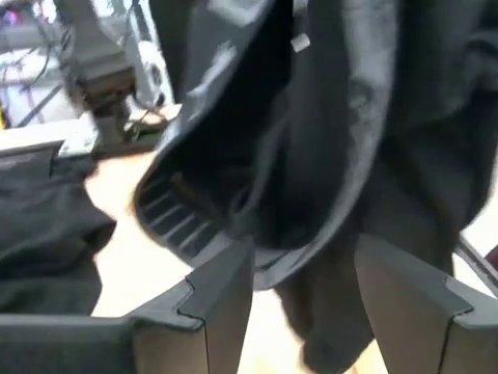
Seen from the wrist camera, the black garment seen at x=29, y=230 is offset from the fingertips by 0.247 metres to the left.
The black garment seen at x=29, y=230 lies ahead of the gripper tips, along the gripper axis, by 0.185 metres.
